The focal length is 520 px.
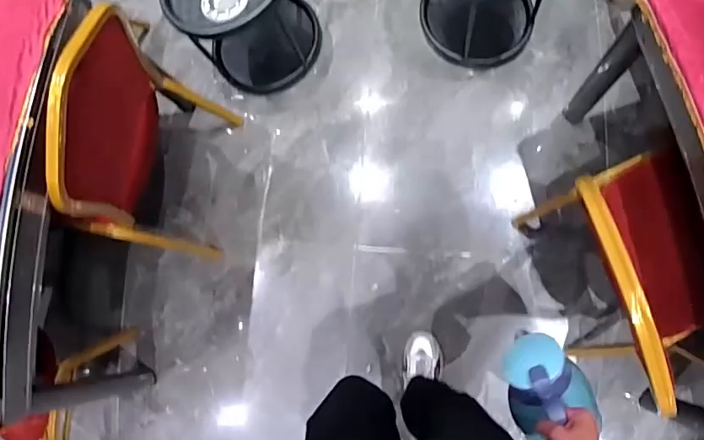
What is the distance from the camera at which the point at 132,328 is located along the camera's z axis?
1500mm

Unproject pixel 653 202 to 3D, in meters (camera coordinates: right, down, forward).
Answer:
(0.646, -0.015, 0.987)

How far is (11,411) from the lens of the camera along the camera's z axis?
81.4 centimetres

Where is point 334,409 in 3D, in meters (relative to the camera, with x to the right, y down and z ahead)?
(-0.031, 0.327, 0.851)

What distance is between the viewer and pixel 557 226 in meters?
1.42

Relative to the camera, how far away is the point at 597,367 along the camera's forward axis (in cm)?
133.2

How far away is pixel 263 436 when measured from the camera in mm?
1409

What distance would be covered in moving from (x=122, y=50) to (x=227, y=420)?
104.8 cm

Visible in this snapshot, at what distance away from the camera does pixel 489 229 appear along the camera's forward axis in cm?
143.4

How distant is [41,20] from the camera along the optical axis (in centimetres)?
86.2

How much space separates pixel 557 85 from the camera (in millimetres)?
1461

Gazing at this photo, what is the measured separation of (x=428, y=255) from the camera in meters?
1.45

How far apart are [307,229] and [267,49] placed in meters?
0.57

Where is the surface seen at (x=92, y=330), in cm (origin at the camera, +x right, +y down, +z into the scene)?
(-80.8, 37.5, 146.8)
